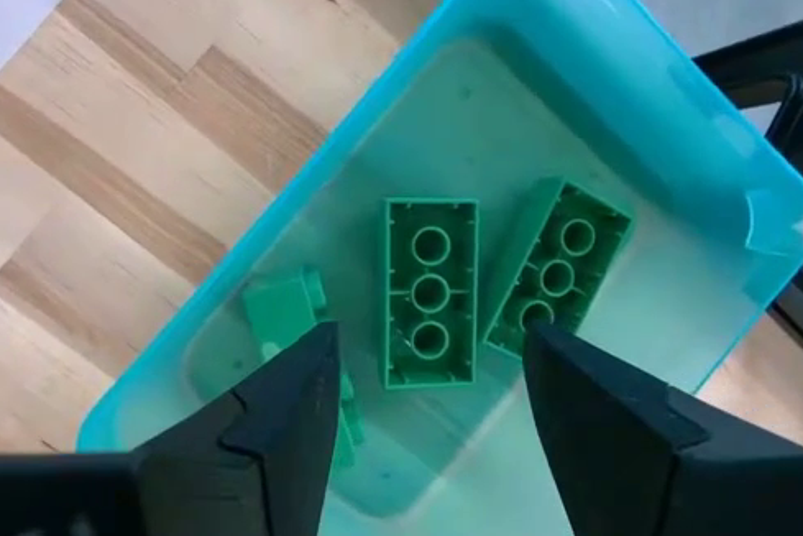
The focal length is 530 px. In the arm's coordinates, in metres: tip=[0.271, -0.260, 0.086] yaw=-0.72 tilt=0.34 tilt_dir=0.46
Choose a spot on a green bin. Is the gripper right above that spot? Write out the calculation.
Green bin: pixel (706, 168)
Where the gripper would land: (392, 296)
Offset right in the picture: about 0.102 m
Offset up in the picture: about 0.043 m
Picture right, in the arm's axes = (cos(yaw), sin(yaw)) = (cos(-0.72), sin(-0.72)) = (0.752, -0.659)
Picture up, in the arm's axes = (-sin(yaw), cos(yaw)) = (0.659, 0.752)
Move = offset right * picture right + offset up * picture up = 0.102 * (0.752, -0.659) + 0.043 * (0.659, 0.752) = (0.105, -0.035) m
Target = tip + move = (0.271, -0.260) + (0.105, -0.035) = (0.376, -0.295) m
Length of the move = sqrt(0.105^2 + (-0.035)^2) = 0.111 m
Lined up (within 0.02 m)? 0.111 >= 0.02, so no
